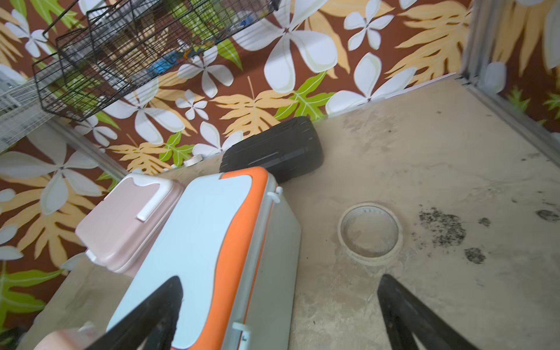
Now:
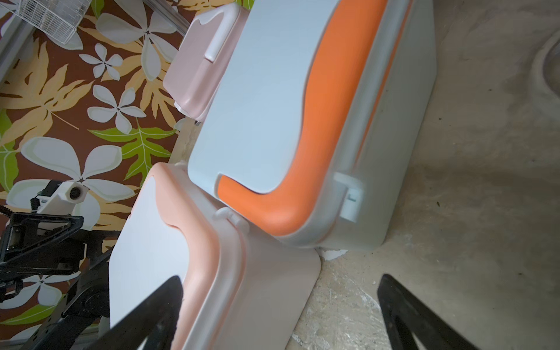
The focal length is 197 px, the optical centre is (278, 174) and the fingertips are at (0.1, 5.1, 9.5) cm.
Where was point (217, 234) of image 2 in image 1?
out of view
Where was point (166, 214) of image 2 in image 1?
out of view
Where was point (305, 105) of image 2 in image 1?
[215, 280]
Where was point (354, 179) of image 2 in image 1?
[245, 325]
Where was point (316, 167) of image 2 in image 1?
[221, 324]
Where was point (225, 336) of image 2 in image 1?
out of view
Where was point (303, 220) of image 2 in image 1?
out of view
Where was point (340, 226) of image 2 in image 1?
out of view
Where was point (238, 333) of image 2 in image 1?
out of view
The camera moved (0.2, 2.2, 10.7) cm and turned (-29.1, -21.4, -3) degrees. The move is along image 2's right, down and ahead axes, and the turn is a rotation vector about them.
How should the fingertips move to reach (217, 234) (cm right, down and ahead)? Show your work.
In image 1: out of view, so can't triangulate
Estimated depth ~ 15.0 cm
Right of the camera ~ -4.6 cm
Down from the camera ~ 4.3 cm
From the fingertips = (right, down, depth) - fingertips = (-4.6, 4.3, 15.0) - (0.1, 5.1, 9.5) = (-4.7, -0.8, 5.5) cm
Between the fingers? no
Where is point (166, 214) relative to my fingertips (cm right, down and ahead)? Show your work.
In image 1: out of view, so can't triangulate
Estimated depth ~ 18.7 cm
Right of the camera ~ -10.7 cm
Down from the camera ~ 3.6 cm
From the fingertips = (right, down, depth) - fingertips = (-10.7, 3.6, 18.7) - (0.1, 5.1, 9.5) = (-10.8, -1.5, 9.2) cm
Between the fingers? no
